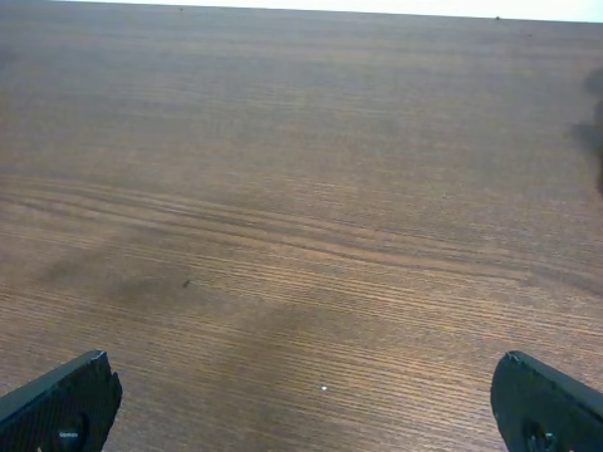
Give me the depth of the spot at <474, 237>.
11.0 in
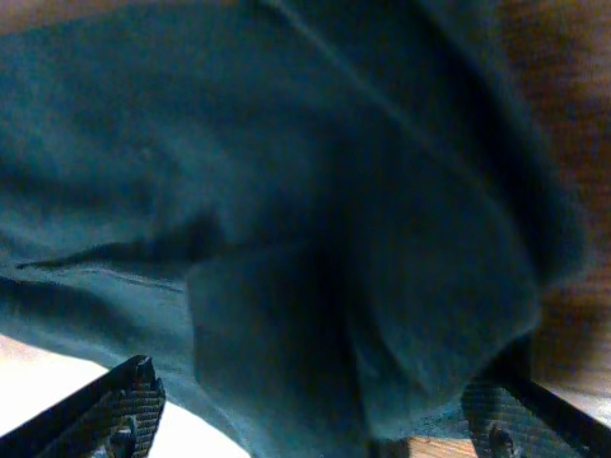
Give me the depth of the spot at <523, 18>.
2.5 in
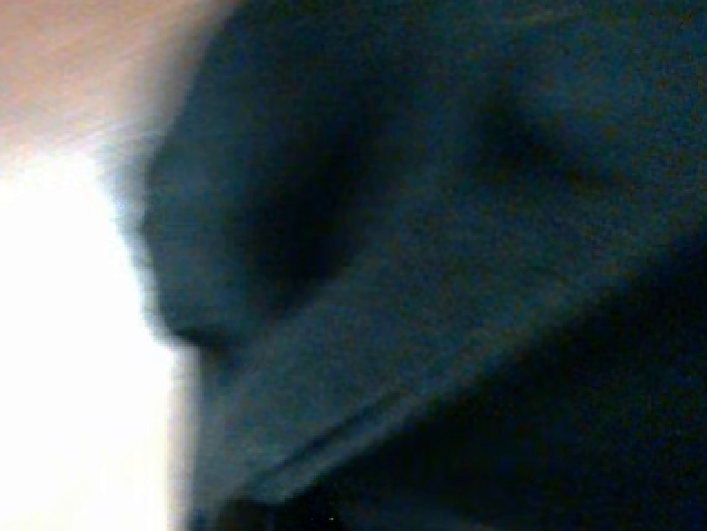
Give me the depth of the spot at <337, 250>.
5.0 in
